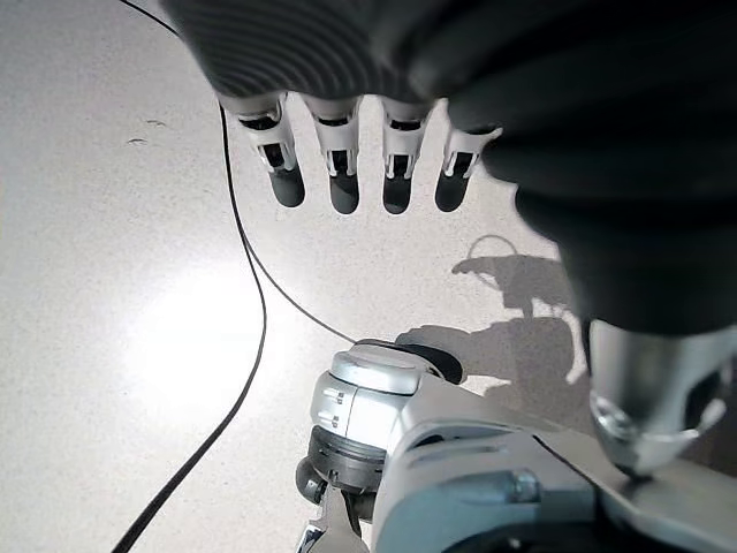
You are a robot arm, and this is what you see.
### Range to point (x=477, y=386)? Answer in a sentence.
The depth of point (x=477, y=386) is 0.679 meters.

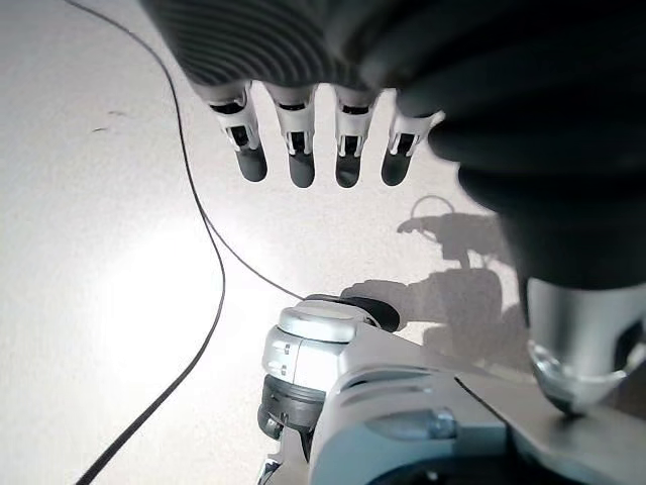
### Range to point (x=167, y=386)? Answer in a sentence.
The depth of point (x=167, y=386) is 0.607 meters.

